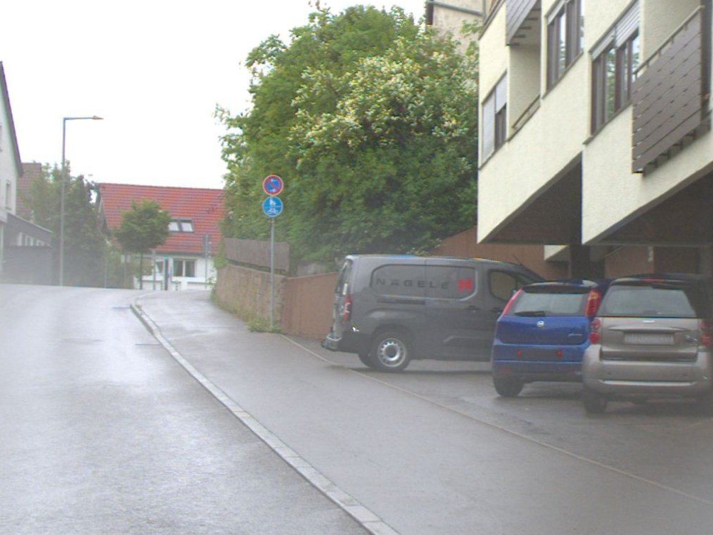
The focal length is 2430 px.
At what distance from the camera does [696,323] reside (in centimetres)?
2670

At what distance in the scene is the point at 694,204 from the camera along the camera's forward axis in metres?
28.6

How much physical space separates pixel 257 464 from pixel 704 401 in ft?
25.8

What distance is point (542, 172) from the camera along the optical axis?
40.6 m

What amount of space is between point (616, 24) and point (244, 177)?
34.2m

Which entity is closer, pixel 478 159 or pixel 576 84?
pixel 576 84

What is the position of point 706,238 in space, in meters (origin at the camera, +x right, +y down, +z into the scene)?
(4.69, -0.39, 32.61)

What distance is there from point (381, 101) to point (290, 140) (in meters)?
2.67

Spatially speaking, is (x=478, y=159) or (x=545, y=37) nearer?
(x=545, y=37)

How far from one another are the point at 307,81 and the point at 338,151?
231cm

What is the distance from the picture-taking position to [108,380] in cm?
3409

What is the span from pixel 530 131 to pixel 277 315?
14574 mm

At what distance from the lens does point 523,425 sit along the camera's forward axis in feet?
84.6

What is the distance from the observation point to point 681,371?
26.6m

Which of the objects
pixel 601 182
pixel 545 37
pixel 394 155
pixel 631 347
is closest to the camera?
pixel 631 347

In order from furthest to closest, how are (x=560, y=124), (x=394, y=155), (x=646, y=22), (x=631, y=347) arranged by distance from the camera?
(x=394, y=155) > (x=560, y=124) > (x=646, y=22) > (x=631, y=347)

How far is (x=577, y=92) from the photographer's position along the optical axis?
36.8m

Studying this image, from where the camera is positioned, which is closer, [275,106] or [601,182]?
[601,182]

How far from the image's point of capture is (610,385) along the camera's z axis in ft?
88.2

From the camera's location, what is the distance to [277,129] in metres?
55.5

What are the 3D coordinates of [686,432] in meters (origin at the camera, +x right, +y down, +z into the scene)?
(3.41, 1.69, 25.05)

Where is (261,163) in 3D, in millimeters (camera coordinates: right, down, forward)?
(-2240, -2430, 57527)

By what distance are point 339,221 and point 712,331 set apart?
25.2 meters
